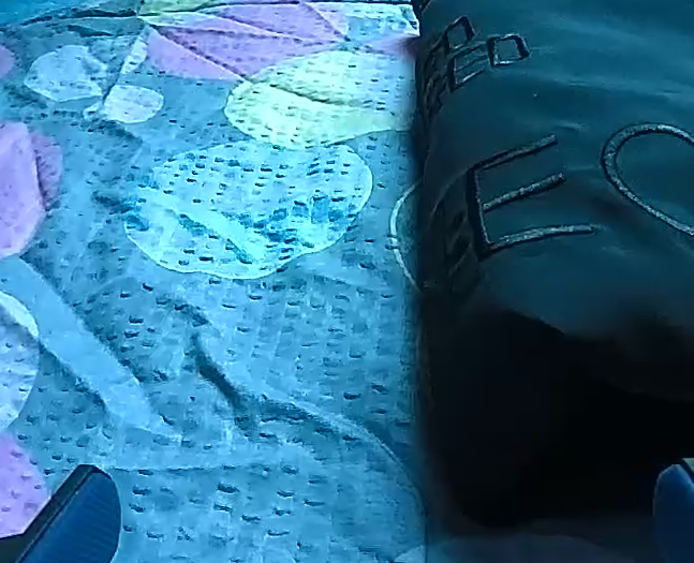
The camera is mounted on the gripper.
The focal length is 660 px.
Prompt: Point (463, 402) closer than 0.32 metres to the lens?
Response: yes

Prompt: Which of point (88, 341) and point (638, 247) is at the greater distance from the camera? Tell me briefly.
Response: Of point (88, 341) and point (638, 247), the one with the larger depth is point (88, 341).

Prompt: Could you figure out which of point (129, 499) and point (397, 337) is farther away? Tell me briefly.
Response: Ranking point (129, 499) and point (397, 337) by depth, the farther comes out as point (397, 337).

